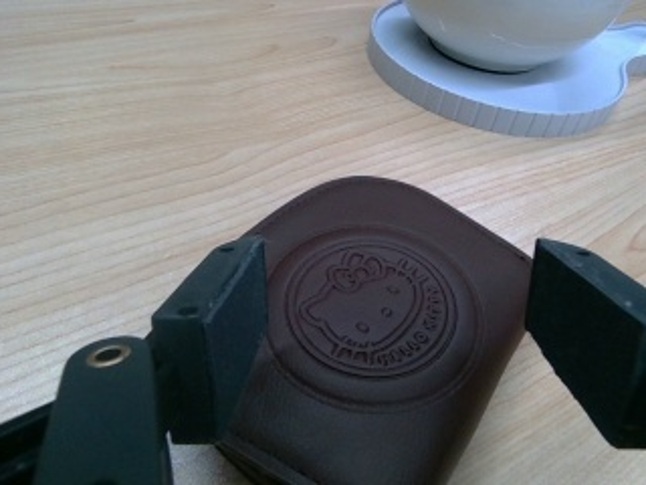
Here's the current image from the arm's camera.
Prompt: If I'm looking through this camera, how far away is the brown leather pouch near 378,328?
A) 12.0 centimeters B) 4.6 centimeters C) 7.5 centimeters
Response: A)

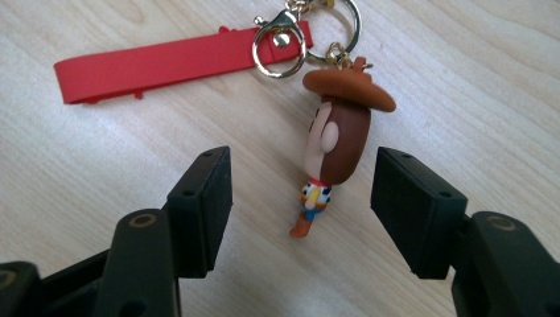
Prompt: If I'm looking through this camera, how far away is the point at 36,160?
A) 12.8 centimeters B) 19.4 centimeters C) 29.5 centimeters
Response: A)

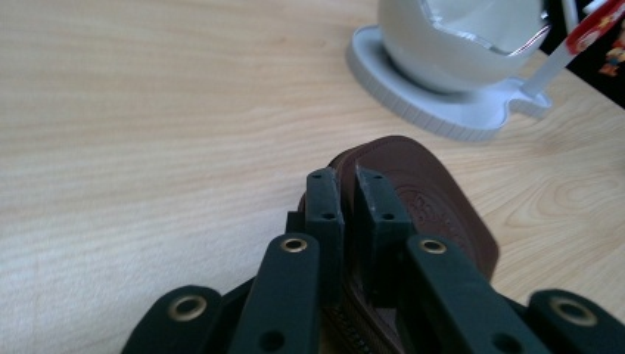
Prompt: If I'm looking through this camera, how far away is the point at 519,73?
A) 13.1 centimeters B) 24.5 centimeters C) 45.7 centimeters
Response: C)

